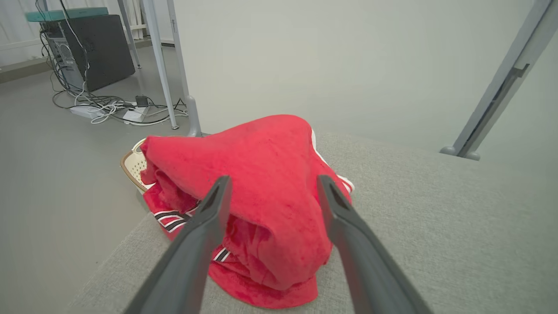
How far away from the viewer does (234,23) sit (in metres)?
0.666

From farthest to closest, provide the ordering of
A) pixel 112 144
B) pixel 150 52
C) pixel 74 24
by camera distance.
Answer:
pixel 150 52, pixel 74 24, pixel 112 144

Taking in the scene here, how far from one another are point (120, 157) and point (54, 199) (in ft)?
0.920

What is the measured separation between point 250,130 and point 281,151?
4.3cm

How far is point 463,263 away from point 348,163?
0.184 meters

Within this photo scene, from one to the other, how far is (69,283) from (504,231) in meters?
0.878

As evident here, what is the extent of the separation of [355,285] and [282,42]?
0.729m

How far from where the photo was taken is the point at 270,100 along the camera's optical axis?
785mm

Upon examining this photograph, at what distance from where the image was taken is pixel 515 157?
2.042ft

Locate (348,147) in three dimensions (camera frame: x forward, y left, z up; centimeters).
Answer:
(38.9, -12.3, 3.6)

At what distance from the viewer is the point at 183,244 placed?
0.069 m

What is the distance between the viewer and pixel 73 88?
4.849ft

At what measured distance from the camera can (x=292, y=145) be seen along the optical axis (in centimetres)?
18.8

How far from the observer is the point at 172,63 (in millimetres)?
2179

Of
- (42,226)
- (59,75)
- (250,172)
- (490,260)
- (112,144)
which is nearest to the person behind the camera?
(250,172)

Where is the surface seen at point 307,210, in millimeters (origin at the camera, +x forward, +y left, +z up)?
(143, -19, -29)

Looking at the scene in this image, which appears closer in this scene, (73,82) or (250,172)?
(250,172)

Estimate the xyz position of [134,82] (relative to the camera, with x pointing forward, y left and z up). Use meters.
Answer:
(1.777, 1.237, 0.720)

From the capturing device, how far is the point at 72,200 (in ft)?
2.394

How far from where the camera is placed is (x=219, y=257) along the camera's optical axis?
190mm

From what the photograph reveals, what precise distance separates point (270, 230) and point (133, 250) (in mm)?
178
